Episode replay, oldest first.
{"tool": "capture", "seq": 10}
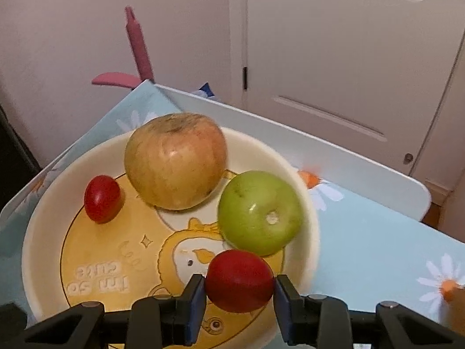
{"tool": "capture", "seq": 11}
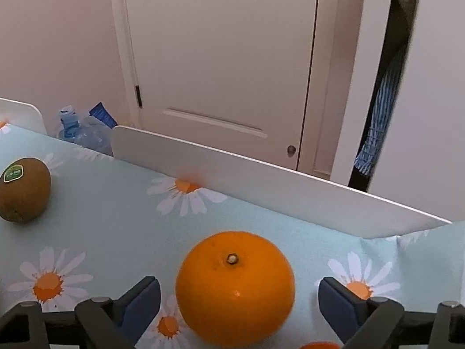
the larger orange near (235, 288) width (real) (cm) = 6
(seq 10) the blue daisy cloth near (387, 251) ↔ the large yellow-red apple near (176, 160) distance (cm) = 16
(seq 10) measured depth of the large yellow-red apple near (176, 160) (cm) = 20
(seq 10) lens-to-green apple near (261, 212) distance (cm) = 19
